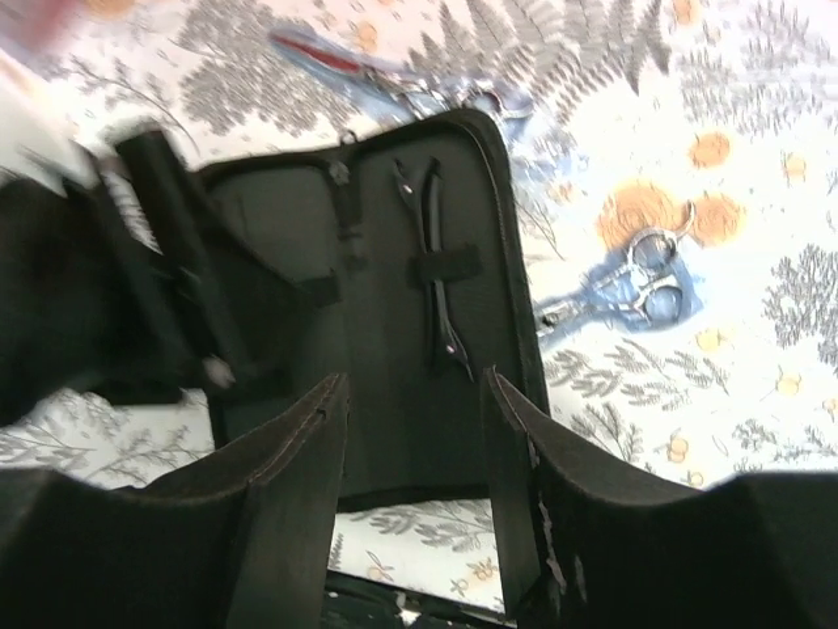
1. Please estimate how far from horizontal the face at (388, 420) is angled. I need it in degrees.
1
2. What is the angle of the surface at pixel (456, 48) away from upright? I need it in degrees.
90
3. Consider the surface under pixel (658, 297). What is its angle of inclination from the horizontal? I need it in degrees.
1
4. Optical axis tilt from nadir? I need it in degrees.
8
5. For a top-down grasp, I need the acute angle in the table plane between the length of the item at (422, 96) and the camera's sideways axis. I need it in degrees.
19
